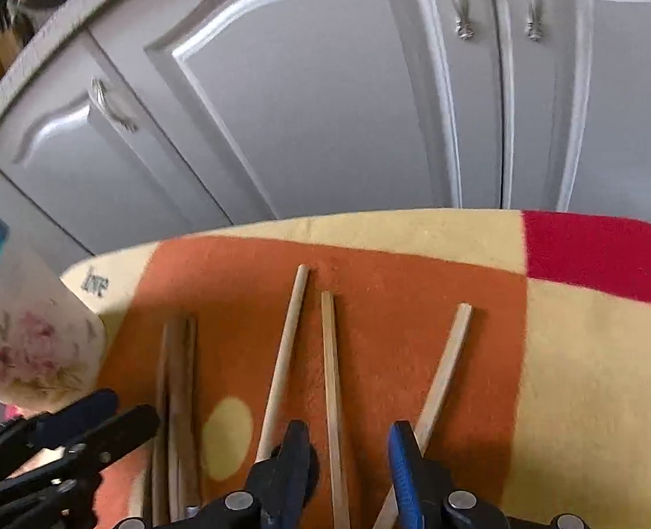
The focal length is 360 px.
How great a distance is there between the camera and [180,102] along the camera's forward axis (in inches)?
16.65

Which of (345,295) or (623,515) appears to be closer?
(623,515)

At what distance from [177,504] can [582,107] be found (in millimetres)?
511

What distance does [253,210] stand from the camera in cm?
59.5

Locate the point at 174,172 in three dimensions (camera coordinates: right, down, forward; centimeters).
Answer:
(-24.0, -15.7, 53.4)

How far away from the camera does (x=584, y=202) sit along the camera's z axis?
42.0 cm

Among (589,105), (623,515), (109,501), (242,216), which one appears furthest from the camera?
(242,216)

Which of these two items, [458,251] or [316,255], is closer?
[458,251]

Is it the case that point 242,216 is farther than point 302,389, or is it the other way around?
point 242,216

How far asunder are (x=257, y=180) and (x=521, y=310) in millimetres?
461

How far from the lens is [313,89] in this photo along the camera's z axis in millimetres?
391

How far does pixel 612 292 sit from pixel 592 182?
1.202 ft

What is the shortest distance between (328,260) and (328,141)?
302 millimetres

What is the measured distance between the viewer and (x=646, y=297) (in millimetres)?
124

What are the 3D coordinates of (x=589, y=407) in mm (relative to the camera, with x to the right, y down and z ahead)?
(108, 52, 109)

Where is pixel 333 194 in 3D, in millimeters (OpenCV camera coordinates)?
(11, -106, 536)

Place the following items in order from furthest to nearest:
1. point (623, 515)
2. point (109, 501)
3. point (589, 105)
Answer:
point (589, 105) > point (109, 501) > point (623, 515)

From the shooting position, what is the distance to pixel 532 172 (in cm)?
41.5

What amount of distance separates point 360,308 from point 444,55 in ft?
1.019

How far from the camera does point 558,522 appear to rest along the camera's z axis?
51mm

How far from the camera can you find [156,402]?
181 millimetres

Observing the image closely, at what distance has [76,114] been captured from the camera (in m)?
0.429

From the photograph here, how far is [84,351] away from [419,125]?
16.22 inches
